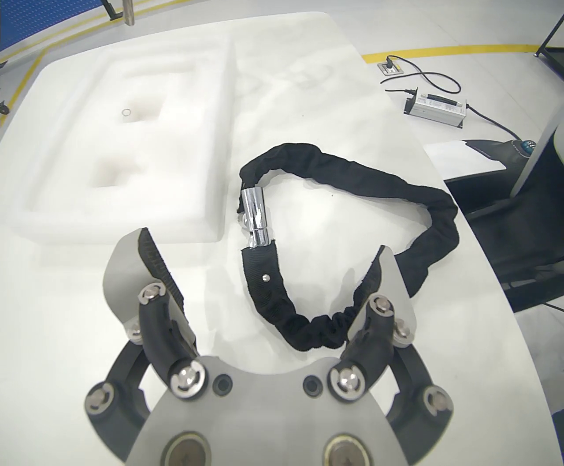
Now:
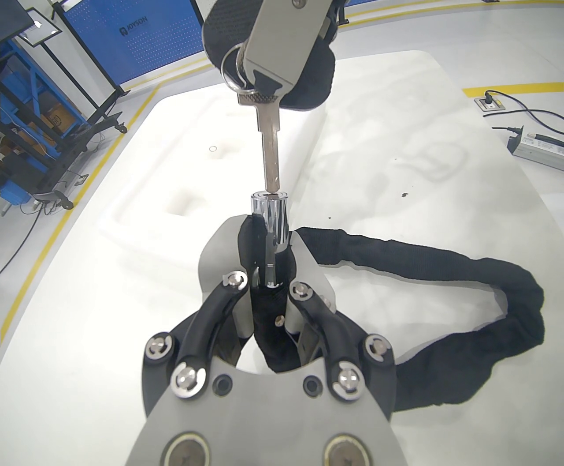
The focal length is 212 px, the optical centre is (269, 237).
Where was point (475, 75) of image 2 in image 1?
[378, 41]
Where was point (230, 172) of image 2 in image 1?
[143, 136]
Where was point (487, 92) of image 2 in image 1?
[388, 56]
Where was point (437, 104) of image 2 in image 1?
[338, 64]
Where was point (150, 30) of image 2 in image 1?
out of view
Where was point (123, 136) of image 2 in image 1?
[5, 118]
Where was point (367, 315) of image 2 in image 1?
[294, 251]
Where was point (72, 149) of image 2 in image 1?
out of view
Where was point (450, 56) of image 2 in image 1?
[356, 21]
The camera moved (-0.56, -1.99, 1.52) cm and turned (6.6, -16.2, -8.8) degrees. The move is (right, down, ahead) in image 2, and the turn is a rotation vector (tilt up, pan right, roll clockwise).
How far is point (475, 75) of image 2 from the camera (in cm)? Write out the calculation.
Same point in image 1: (378, 41)
Lens distortion: too large to triangulate
Estimated depth ≈ 110.2 cm
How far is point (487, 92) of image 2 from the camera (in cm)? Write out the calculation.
Same point in image 1: (388, 56)
Lens distortion: too large to triangulate
Estimated depth ≈ 100.2 cm
